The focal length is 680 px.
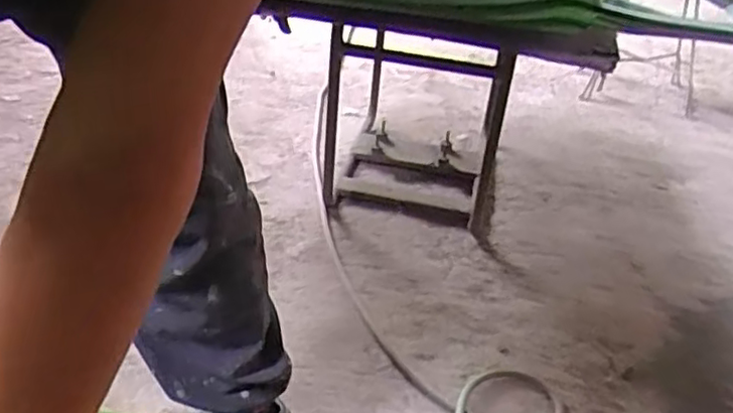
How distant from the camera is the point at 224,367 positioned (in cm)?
73.4

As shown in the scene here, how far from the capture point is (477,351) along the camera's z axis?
1094 millimetres

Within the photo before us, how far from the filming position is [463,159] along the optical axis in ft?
5.246

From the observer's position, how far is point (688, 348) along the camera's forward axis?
1186 mm

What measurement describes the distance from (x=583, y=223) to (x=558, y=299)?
0.259 metres

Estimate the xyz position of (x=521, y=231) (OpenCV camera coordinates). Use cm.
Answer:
(33.8, 5.4, 147.6)

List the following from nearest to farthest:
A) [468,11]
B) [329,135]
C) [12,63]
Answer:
1. [468,11]
2. [329,135]
3. [12,63]

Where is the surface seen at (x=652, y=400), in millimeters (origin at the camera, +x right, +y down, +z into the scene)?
(444, 301, 1048)

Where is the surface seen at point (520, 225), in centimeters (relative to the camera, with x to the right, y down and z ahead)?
(33.9, 4.1, 149.2)

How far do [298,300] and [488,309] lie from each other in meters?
0.338

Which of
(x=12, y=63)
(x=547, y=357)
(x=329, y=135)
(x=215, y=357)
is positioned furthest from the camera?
(x=12, y=63)

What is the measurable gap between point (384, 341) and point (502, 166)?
0.683 m

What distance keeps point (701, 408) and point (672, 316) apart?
209mm

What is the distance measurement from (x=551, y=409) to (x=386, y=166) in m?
0.721

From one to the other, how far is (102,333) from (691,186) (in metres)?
1.648

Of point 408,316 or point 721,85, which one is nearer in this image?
point 408,316

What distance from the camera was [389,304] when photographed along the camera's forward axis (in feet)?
3.875

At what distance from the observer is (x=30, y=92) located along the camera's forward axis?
189.8cm

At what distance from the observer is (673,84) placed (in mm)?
2144

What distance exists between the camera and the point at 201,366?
0.732 metres

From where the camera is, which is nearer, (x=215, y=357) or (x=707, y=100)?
(x=215, y=357)

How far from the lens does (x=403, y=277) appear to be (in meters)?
1.258

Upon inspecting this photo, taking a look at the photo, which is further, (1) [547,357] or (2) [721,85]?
(2) [721,85]
